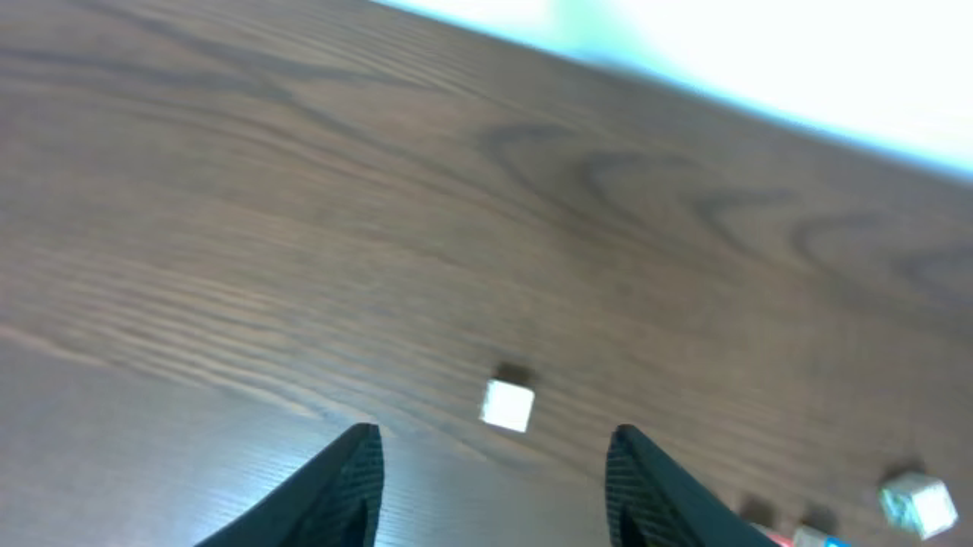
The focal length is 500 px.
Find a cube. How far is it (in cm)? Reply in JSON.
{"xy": [917, 503], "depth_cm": 37.9}
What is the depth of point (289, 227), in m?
0.395
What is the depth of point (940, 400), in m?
0.427
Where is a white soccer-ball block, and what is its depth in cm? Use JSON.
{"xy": [508, 401], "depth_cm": 36.0}
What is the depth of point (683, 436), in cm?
39.9
